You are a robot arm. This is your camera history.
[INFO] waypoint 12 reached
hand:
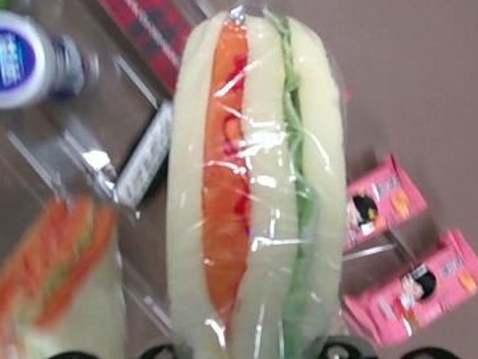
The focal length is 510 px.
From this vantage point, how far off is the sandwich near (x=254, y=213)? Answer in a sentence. I'd say 13.7 cm.
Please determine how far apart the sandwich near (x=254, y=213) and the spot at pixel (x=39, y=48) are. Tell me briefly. ~24.1 cm
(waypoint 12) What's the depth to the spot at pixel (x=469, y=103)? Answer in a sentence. It's roughly 48.7 cm from the lens.
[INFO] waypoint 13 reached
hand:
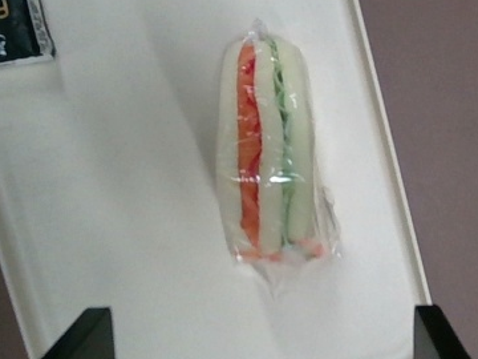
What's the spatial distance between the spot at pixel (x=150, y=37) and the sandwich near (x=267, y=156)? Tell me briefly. About 12.8 cm apart.
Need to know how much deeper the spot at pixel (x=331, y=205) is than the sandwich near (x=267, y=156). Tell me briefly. Roughly 7.6 cm.
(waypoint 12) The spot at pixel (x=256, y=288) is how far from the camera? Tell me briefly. Roughly 13.0 cm.
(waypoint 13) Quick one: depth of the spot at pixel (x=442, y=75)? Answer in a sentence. The camera is 32.8 cm from the spot at pixel (x=442, y=75).
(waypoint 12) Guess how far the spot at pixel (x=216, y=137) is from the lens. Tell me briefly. Somewhere near 14.5 cm.
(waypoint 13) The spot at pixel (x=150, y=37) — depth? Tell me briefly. Depth: 33.5 cm.
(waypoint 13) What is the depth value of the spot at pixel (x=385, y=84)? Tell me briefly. Maybe 33.1 cm.
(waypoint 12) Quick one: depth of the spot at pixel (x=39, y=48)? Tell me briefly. 32.3 cm or so.
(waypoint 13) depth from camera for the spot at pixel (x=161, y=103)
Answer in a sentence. The spot at pixel (x=161, y=103) sits about 34.1 cm away.
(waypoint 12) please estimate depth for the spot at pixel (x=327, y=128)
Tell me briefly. Somewhere near 15.2 cm.
